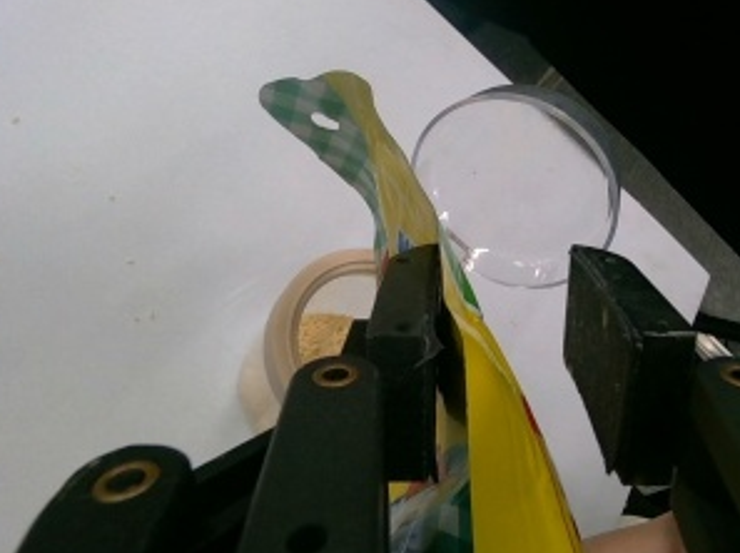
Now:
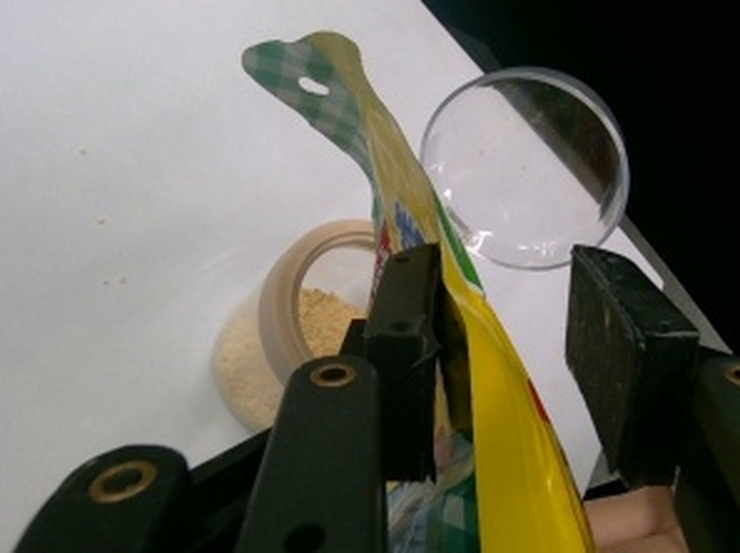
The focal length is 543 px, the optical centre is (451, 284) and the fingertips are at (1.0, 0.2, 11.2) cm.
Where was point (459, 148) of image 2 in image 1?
[452, 171]
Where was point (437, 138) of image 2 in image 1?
[427, 163]
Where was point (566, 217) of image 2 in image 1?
[562, 232]
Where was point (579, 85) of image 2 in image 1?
[567, 105]
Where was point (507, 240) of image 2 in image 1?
[503, 257]
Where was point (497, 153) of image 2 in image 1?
[489, 172]
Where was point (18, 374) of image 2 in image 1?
[62, 410]
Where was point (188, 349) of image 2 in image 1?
[215, 378]
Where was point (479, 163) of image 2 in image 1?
[473, 183]
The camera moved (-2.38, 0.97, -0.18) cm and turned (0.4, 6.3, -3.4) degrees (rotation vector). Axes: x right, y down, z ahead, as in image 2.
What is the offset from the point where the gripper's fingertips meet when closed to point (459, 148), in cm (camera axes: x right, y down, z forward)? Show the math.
Same point in image 1: (452, 171)
Lens distortion: small
Corrected for the turn = (452, 171) rotated by (-0.4, -6.3, 3.4) degrees = (399, 173)
Shift in x = 399 - 459 = -60 px
Pixels from centre = 399 - 451 = -52 px
Depth = (focal length * move right - pixels from centre * move ahead) / shift = (543 * (-2.38) - (-52) * (-0.18)) / (-60) = (-1292.34 - 9.36) / (-60) = -1301.7 / (-60) = 21.7 cm
Right of the camera = (x - centre x) * depth / focal length = (459 - 451) * 21.7 / 543 = 0.3 cm
Down from the camera = (y - centre y) * depth / focal length = (148 - 284) * 21.7 / 543 = -5.4 cm
From the fingertips = (right, down, depth) - fingertips = (0.3, -5.4, 21.7) - (1.0, 0.2, 11.2) = (-0.7, -5.6, 10.5) cm
Is that point where the fingertips would close? no
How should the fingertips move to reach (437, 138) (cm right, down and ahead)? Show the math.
Same point in image 1: (427, 163)
Lens distortion: small
Corrected for the turn = (427, 163) rotated by (-0.4, -6.3, 3.4) degrees = (374, 163)
Shift in x = 374 - 437 = -63 px
Pixels from centre = 374 - 451 = -77 px
Depth = (focal length * move right - pixels from centre * move ahead) / shift = (543 * (-2.38) - (-77) * (-0.18)) / (-63) = (-1292.34 - 13.86) / (-63) = -1306.2 / (-63) = 20.7 cm
Right of the camera = (x - centre x) * depth / focal length = (437 - 451) * 20.7 / 543 = -0.5 cm
Down from the camera = (y - centre y) * depth / focal length = (138 - 284) * 20.7 / 543 = -5.6 cm
From the fingertips = (right, down, depth) - fingertips = (-0.5, -5.6, 20.7) - (1.0, 0.2, 11.2) = (-1.5, -5.8, 9.5) cm
Is that point where the fingertips would close? no
